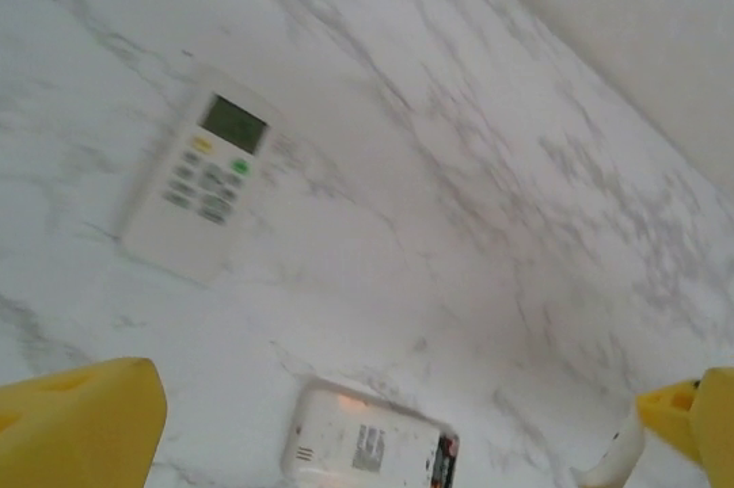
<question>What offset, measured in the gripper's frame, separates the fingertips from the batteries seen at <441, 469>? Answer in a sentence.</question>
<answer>0.8 cm to the right, 25.5 cm down and 16.7 cm forward to get there.</answer>
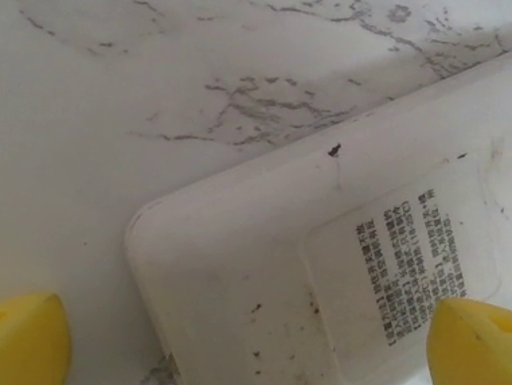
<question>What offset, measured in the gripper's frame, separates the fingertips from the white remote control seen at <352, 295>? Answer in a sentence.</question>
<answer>1.9 cm to the right, 0.5 cm up and 0.2 cm forward to get there.</answer>
